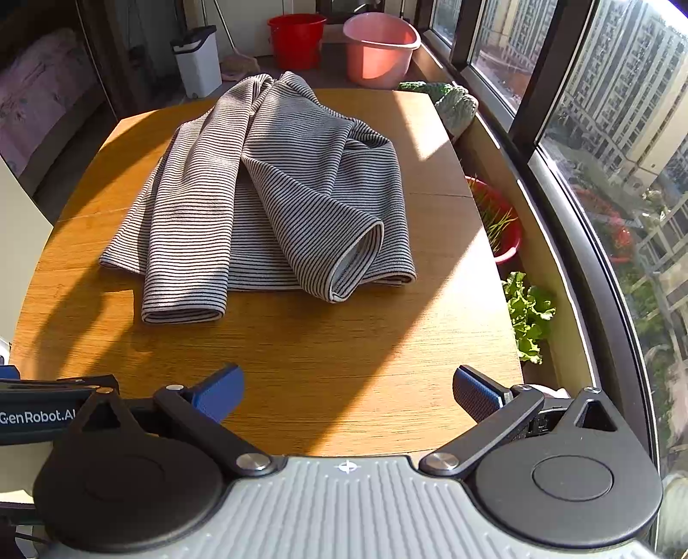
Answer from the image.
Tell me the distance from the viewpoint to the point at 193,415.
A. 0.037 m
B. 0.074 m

B.

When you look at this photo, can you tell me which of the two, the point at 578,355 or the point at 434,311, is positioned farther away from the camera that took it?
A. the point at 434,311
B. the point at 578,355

B.

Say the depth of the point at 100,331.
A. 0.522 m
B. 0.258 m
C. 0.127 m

B.

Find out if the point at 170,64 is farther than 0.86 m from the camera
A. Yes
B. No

A.

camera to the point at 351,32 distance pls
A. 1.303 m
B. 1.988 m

A.

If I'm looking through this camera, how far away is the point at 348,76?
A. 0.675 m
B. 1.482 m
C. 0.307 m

B.

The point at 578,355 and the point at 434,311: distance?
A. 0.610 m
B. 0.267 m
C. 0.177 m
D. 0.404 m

A.

